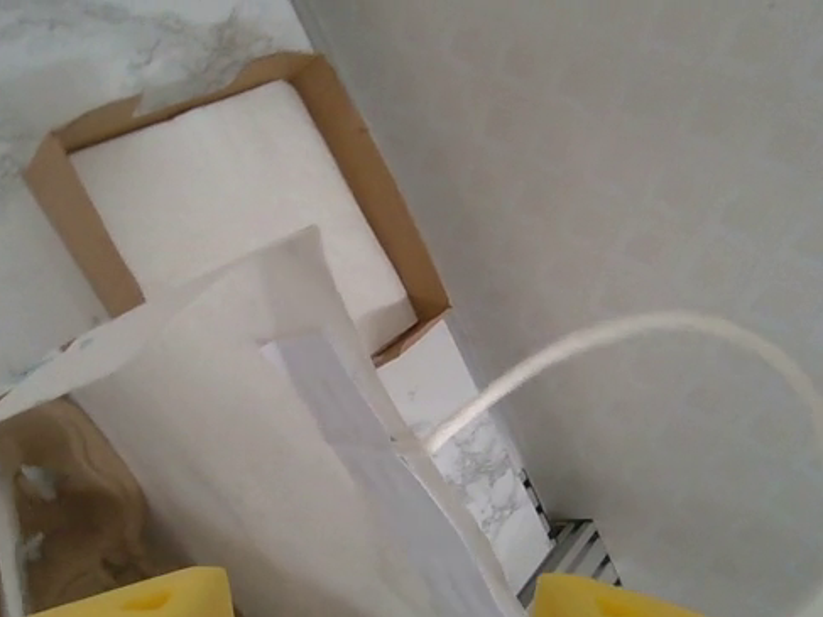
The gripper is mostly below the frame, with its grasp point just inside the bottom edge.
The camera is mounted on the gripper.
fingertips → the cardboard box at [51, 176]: 13.2 inches.
